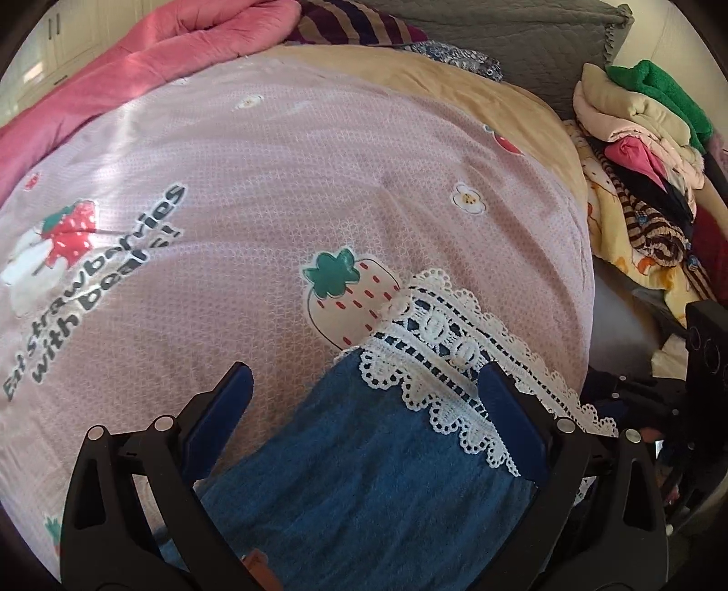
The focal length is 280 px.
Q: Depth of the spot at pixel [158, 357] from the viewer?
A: ~12.0cm
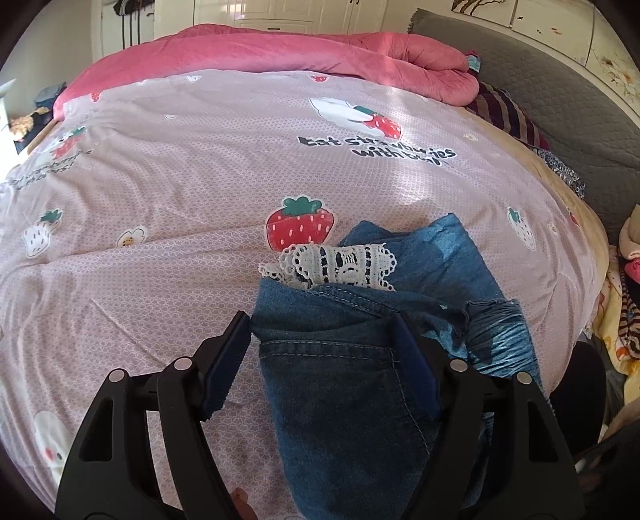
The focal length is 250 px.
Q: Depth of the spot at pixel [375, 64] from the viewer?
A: ~54.3cm
